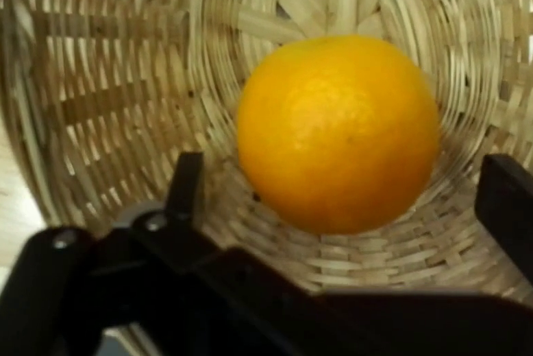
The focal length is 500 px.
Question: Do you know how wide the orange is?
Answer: 5.4 cm

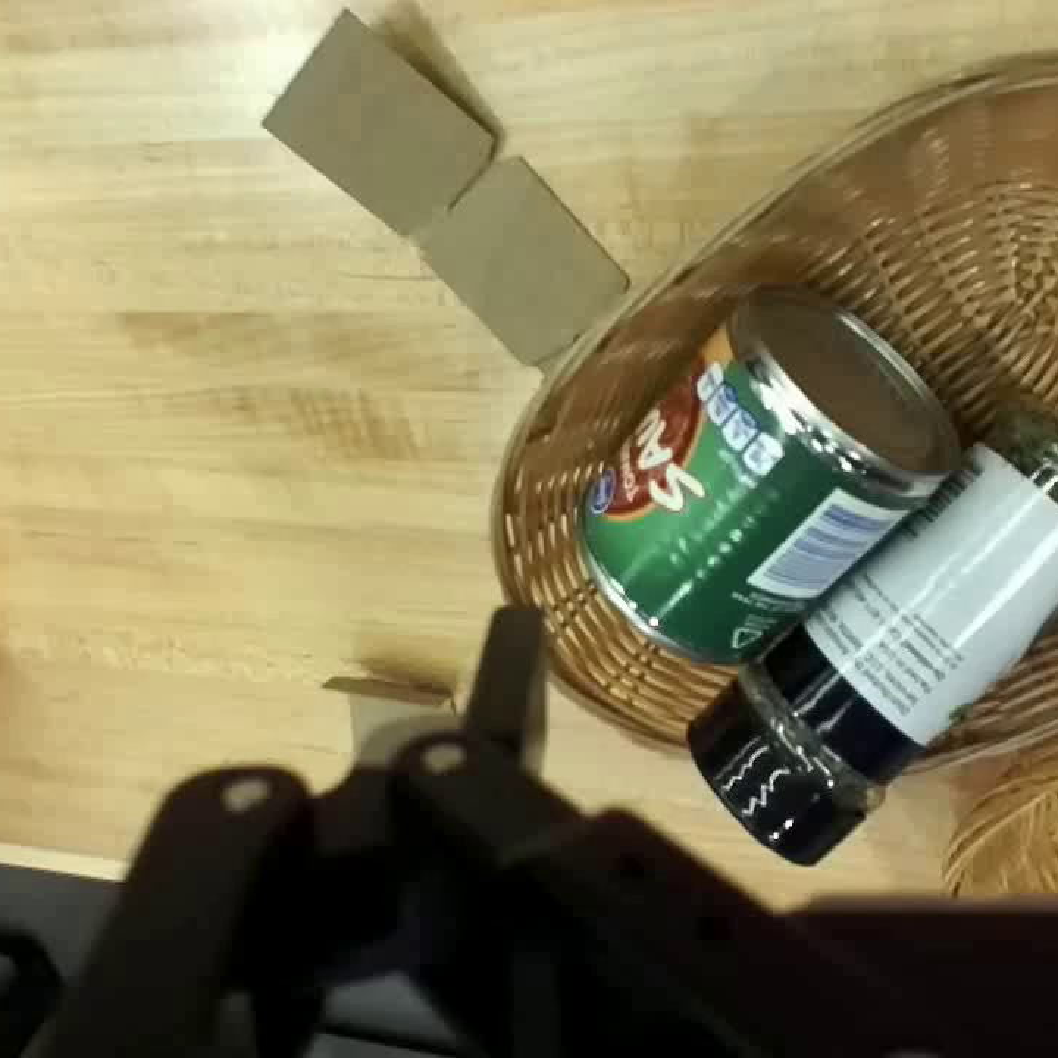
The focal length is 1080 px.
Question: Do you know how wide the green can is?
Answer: 6.1 cm

